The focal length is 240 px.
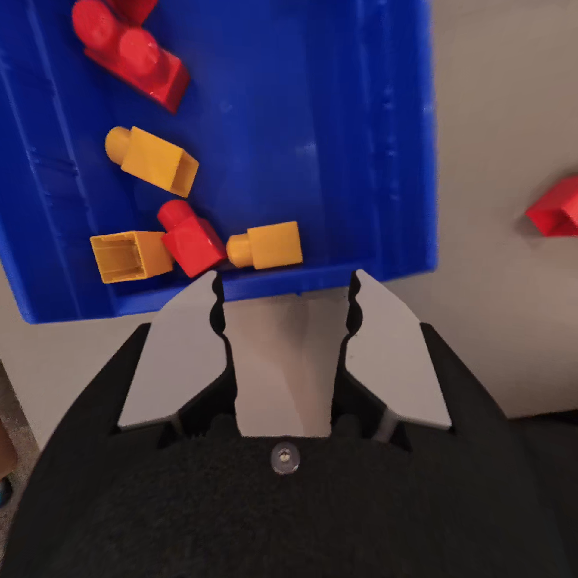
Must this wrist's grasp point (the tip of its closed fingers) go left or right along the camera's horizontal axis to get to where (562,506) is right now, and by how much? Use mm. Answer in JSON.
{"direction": "right", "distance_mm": 240}

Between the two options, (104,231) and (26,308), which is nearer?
(26,308)

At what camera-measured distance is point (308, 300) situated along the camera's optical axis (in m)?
0.229

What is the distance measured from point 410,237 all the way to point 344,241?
0.283 feet

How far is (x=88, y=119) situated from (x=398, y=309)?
0.785ft

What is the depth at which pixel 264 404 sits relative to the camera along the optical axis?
250 millimetres

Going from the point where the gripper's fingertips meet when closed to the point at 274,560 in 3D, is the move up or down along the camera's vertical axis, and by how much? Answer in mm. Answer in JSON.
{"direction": "down", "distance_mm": 51}

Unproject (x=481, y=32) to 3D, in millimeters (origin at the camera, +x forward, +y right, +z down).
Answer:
(186, 148, -197)

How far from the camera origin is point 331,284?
0.175 metres

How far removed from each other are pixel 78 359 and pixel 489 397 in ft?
1.055

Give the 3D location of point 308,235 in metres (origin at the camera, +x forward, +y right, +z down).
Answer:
(0.216, 0.018, -0.047)

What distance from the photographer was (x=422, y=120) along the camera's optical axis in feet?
0.360

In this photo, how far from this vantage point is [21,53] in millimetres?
135

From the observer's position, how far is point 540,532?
4.3 cm

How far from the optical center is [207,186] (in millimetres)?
209

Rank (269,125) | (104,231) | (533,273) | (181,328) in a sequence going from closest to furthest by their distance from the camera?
(181,328), (104,231), (269,125), (533,273)

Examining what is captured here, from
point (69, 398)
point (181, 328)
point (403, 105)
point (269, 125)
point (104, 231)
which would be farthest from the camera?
point (69, 398)

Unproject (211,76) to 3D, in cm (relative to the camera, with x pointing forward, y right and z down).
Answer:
(19.3, -6.2, -16.9)

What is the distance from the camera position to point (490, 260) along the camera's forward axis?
219 mm

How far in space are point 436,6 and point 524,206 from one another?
172 millimetres

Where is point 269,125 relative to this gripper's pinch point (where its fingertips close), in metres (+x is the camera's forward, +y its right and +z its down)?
(0.056, -0.015, -0.125)

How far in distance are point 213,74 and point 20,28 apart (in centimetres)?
11.0

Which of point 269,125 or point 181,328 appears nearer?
point 181,328

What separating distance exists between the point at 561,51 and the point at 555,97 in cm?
3.1

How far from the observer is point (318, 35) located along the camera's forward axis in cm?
18.6

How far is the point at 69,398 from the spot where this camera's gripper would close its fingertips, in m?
0.280

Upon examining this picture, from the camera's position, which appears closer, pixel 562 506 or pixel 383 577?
pixel 383 577
